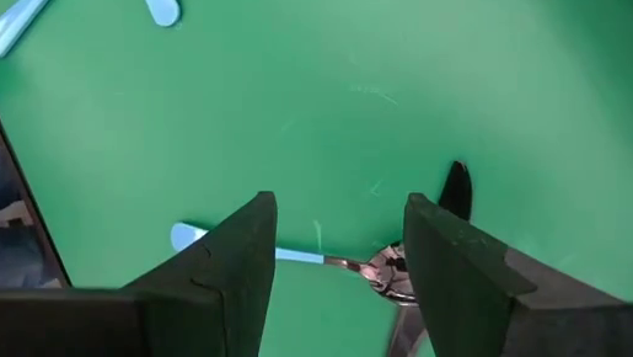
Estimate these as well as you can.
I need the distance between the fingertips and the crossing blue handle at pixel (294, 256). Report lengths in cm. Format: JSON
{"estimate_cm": 12.1}
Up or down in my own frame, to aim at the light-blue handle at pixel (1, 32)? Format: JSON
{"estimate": "up"}
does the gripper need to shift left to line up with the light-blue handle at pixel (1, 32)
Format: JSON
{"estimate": true}
